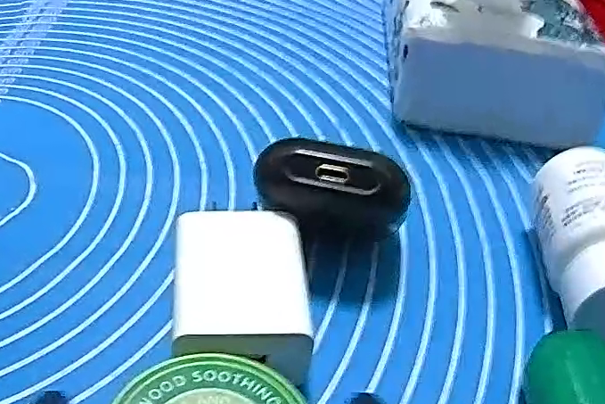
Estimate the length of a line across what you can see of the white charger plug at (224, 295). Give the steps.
Real size: about 3.5 cm
Edges: (173, 294), (308, 298)
Size in pixels = sqrt((308 - 173)^2 + (298 - 294)^2) = 135 px
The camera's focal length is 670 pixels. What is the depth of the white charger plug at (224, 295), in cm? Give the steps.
Distance = focal length * real size / size in pixels = 670 * 3.5 / 135 = 17.4 cm
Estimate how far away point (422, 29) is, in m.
0.24
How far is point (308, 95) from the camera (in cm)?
28.9
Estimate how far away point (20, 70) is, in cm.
30.6
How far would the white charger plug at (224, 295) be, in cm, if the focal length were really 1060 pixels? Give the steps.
Distance = focal length * real size / size in pixels = 1060 * 3.5 / 135 = 27.5 cm
